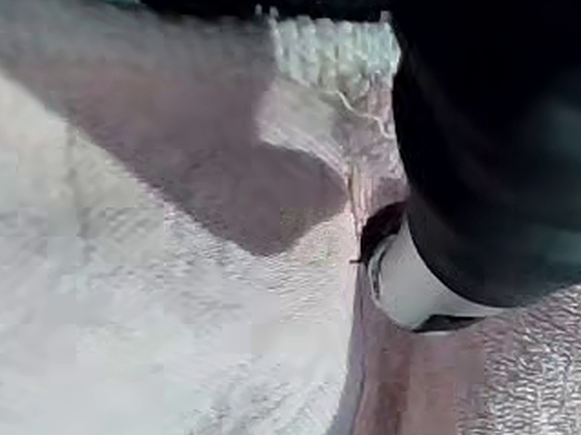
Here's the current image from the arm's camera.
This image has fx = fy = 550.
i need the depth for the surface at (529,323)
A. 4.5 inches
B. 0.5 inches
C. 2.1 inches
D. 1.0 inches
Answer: A. 4.5 inches
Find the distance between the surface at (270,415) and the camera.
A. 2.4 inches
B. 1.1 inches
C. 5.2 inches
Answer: C. 5.2 inches
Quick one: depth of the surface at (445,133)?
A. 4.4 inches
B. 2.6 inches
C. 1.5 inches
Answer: B. 2.6 inches
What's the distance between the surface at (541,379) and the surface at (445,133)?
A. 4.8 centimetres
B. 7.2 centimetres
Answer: B. 7.2 centimetres
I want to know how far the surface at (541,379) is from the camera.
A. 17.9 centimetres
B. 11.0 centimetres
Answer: B. 11.0 centimetres
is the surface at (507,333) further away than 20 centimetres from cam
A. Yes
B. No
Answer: B. No
